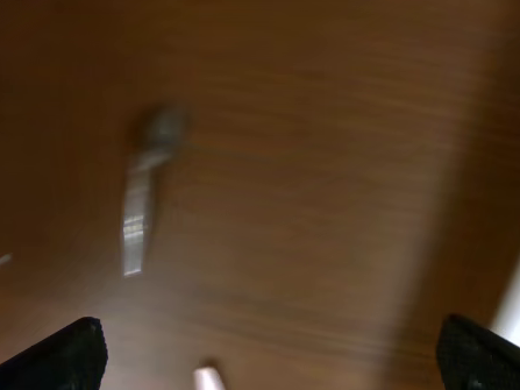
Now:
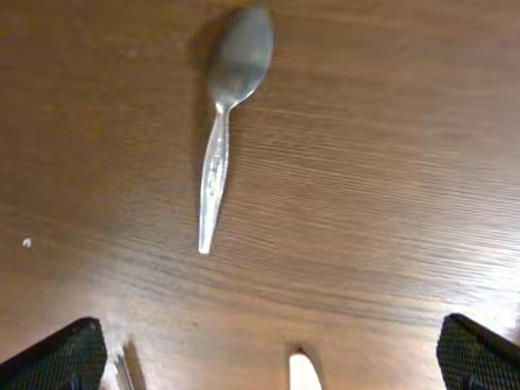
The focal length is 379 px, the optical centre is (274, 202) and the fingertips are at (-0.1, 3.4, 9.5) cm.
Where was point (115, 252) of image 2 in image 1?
[66, 272]
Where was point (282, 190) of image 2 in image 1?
[194, 229]
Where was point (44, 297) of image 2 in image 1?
[12, 308]
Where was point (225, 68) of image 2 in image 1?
[149, 143]
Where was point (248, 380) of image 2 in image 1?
[166, 389]
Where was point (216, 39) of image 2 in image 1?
[147, 123]
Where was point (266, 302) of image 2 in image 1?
[183, 321]
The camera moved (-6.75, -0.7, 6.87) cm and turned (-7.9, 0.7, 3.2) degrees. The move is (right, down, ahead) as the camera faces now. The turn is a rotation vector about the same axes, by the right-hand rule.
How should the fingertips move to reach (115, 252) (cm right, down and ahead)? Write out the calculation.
Same point in image 1: (66, 272)
Lens distortion: small
With the camera's turn undone = (66, 272) rotated by (7.9, -0.7, -3.2) degrees = (66, 231)
Parallax in x = 66 − 115 = -49 px
Pixels from centre = 66 − 274 = -208 px
Depth = (focal length × move right − pixels from centre × move ahead) ÷ parallax = (379 × (-6.75) − (-208) × 6.87) ÷ (-49) = (-2558.25 − (-1428.96)) ÷ (-49) = -1129.29 ÷ (-49) = 23.0 cm
Right of the camera = (x − centre x) × depth ÷ focal length = (115 − 274) × 23.0 ÷ 379 = -9.6 cm
Down from the camera = (y − centre y) × depth ÷ focal length = (252 − 202) × 23.0 ÷ 379 = 3.0 cm
From the fingertips = (right, down, depth) − fingertips = (-9.6, 3.0, 23.0) − (-0.1, 3.4, 9.5) = (-9.5, -0.4, 13.5) cm
Between the fingers? no
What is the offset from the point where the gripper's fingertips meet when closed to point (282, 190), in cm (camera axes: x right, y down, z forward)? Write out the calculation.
Same point in image 1: (194, 229)
Lens distortion: small
With the camera's turn undone = (194, 229) rotated by (7.9, -0.7, -3.2) degrees = (189, 181)
Parallax in x = 189 − 282 = -93 px
Pixels from centre = 189 − 274 = -85 px
Depth = (focal length × move right − pixels from centre × move ahead) ÷ parallax = (379 × (-6.75) − (-85) × 6.87) ÷ (-93) = (-2558.25 − (-583.95)) ÷ (-93) = -1974.3 ÷ (-93) = 21.2 cm
Right of the camera = (x − centre x) × depth ÷ focal length = (282 − 274) × 21.2 ÷ 379 = 0.4 cm
Down from the camera = (y − centre y) × depth ÷ focal length = (190 − 202) × 21.2 ÷ 379 = -0.7 cm
From the fingertips = (right, down, depth) − fingertips = (0.4, -0.7, 21.2) − (-0.1, 3.4, 9.5) = (0.5, -4.1, 11.7) cm
Between the fingers? no
